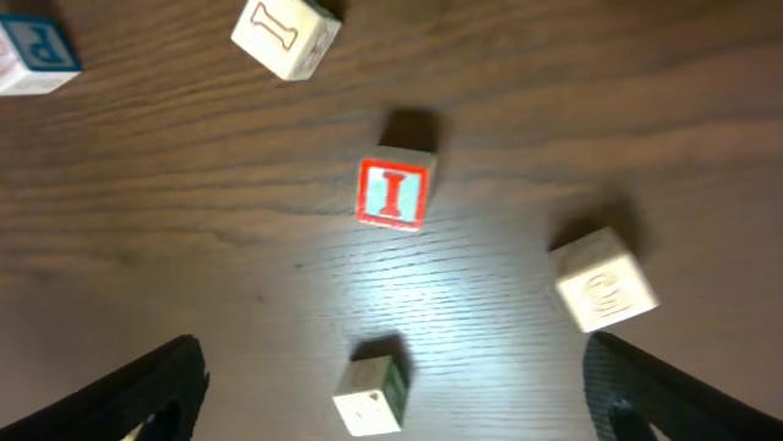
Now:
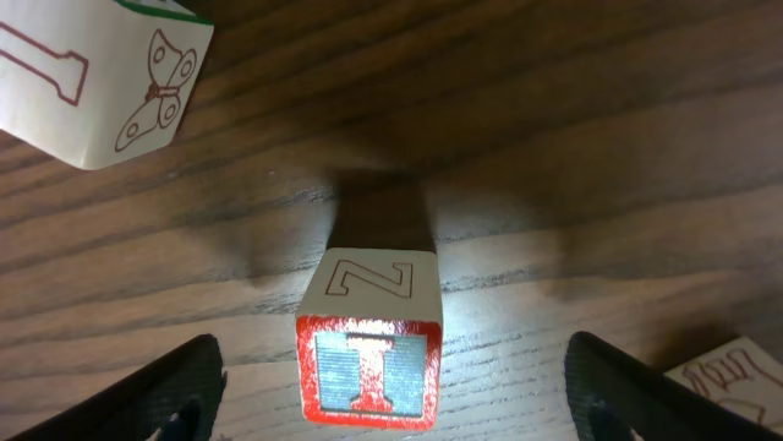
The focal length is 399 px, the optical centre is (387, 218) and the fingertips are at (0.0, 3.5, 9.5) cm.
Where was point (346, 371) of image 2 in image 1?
[381, 193]
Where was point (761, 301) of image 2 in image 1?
[619, 204]
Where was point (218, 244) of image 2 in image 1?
[319, 138]
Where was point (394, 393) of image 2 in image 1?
[402, 206]
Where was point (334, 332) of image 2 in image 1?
[379, 169]
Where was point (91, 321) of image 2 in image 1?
[243, 178]
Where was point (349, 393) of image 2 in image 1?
[380, 205]
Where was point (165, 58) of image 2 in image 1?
[323, 34]
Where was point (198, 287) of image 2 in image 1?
[305, 163]
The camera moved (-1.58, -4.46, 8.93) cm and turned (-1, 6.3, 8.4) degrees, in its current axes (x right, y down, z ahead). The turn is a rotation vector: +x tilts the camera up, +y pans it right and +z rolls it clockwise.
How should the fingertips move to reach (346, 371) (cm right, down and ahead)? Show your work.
Same point in image 1: (381, 193)
Lens distortion: small
Without the rotation = (381, 193) rotated by (1, -6.3, -8.4) degrees = (333, 190)
Disparity in y = 190 - 371 = -181 px
Pixels from centre = 190 - 218 = -28 px
Depth = (focal length · move down - pixels from centre · move ahead) / disparity = (399 · (-4.46) - (-28) · 8.93) / (-181) = (-1779.54 - (-250.04)) / (-181) = -1529.5 / (-181) = 8.5 cm
Right of the camera = (x - centre x) · depth / focal length = (346 - 387) · 8.5 / 399 = -0.9 cm
Down from the camera = (y - centre y) · depth / focal length = (371 - 218) · 8.5 / 399 = 3.3 cm
Offset = (right, down, depth) - fingertips = (-0.9, 3.3, 8.5) - (0.0, 3.5, 9.5) = (-0.9, -0.2, -1.0) cm
Would the fingertips close on that exact spot? yes
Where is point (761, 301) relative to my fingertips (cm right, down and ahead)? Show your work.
Same point in image 1: (619, 204)
Lens distortion: small
Without the rotation = (619, 204) rotated by (1, -6.3, -8.4) degrees = (559, 169)
Disparity in x = 559 - 761 = -202 px
Pixels from centre = 559 - 387 = 172 px
Depth = (focal length · move right - pixels from centre · move ahead) / disparity = (399 · (-1.58) - 172 · 8.93) / (-202) = (-630.42 - 1535.96) / (-202) = -2166.38 / (-202) = 10.7 cm
Right of the camera ≈ 10.2 cm
Down from the camera ≈ 2.3 cm
Offset = (right, down, depth) - fingertips = (10.2, 2.3, 10.7) - (0.0, 3.5, 9.5) = (10.2, -1.2, 1.2) cm
Would the fingertips close on that exact spot? no
